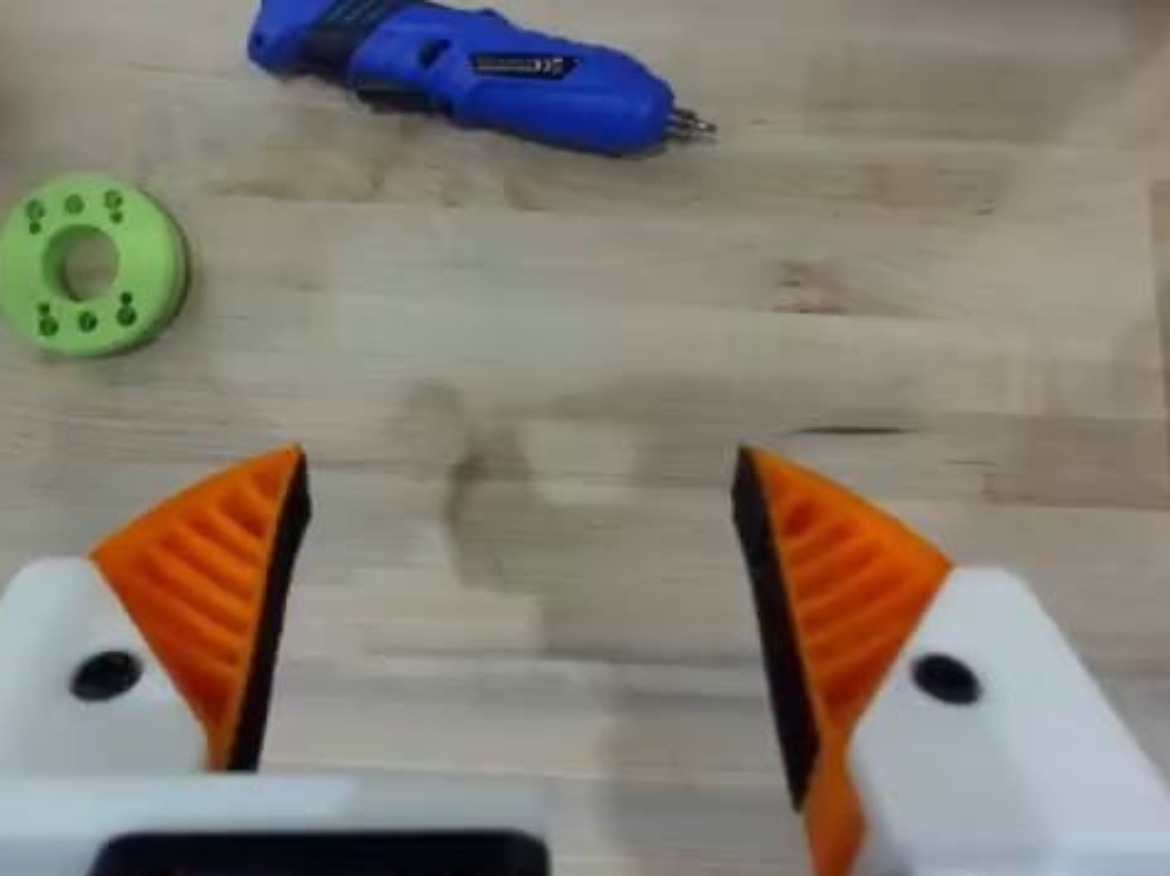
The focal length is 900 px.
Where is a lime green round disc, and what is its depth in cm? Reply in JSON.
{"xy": [77, 208], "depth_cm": 44.7}
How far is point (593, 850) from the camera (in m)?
0.46
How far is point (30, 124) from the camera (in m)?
0.46
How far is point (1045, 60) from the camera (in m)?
0.46
